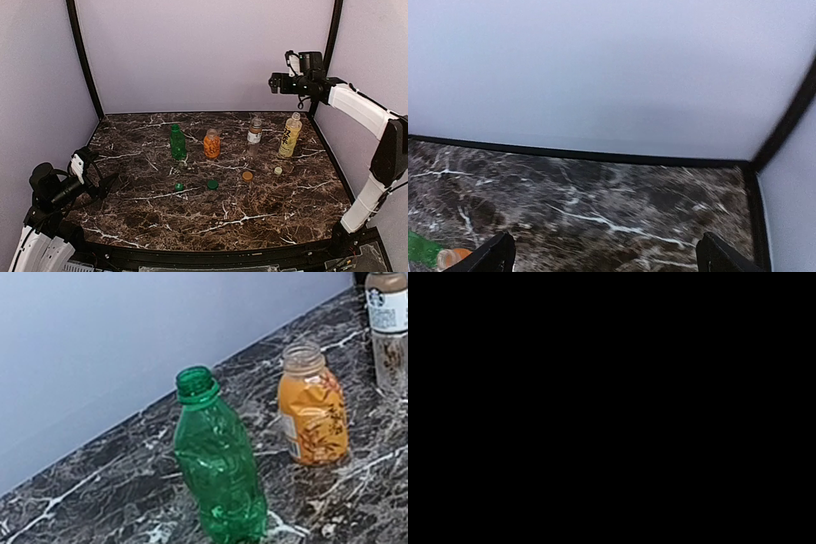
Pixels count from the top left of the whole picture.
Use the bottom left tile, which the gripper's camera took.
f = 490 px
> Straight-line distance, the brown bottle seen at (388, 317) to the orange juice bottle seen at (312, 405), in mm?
~163 millimetres
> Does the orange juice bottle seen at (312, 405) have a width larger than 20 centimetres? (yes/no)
no
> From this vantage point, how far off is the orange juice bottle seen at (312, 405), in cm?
~44.0 centimetres
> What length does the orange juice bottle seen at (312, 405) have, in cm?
~12.5 centimetres
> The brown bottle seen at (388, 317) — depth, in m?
~0.495 metres
